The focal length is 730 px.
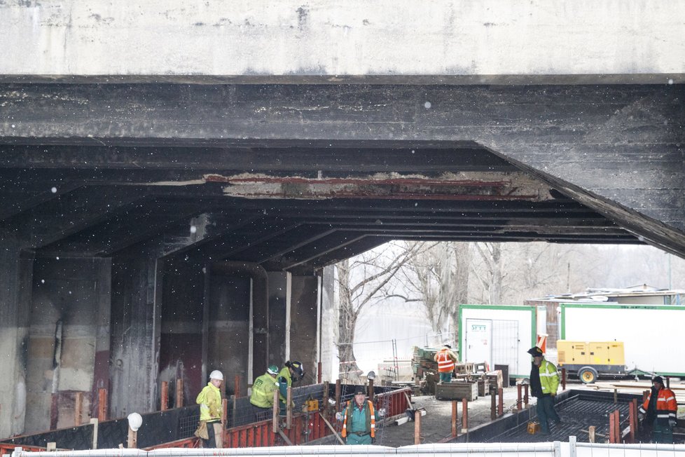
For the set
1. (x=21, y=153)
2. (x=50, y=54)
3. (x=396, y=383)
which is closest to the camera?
(x=50, y=54)

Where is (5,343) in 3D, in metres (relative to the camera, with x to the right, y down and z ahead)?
(-6.57, 2.25, 14.29)

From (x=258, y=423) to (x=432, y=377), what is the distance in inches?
525

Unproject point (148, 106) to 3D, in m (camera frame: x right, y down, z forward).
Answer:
(-2.34, -1.46, 8.82)

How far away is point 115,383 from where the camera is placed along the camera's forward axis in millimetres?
17750

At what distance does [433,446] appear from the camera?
606 centimetres

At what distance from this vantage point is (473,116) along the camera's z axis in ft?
28.0

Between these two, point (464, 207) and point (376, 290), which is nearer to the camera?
point (464, 207)

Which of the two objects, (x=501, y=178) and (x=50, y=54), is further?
(x=501, y=178)

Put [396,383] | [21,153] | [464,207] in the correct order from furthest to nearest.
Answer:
[396,383]
[464,207]
[21,153]

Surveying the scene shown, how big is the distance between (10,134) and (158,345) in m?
10.2

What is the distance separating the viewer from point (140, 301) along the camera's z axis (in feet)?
58.9

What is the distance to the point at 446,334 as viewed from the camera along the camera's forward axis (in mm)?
46969

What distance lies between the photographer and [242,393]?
23594 millimetres

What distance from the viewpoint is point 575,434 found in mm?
17109

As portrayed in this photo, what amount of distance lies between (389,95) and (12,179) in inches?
293

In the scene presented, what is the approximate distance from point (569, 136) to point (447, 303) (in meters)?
39.6

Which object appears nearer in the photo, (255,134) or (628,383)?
(255,134)

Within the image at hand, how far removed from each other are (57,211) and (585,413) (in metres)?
15.2

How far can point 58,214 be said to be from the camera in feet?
47.9

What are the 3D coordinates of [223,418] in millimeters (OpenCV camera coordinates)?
(-2158, 3457, 13328)

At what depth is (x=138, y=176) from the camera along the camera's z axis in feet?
42.2

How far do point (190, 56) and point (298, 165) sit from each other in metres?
3.37
